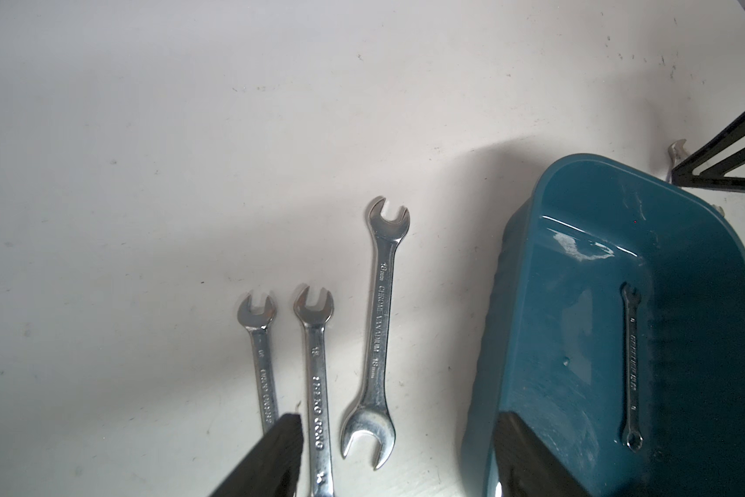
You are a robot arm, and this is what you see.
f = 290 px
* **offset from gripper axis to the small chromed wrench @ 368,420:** left by 0.9 inches and down by 3.5 inches
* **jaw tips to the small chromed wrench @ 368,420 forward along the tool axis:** 2.6 inches
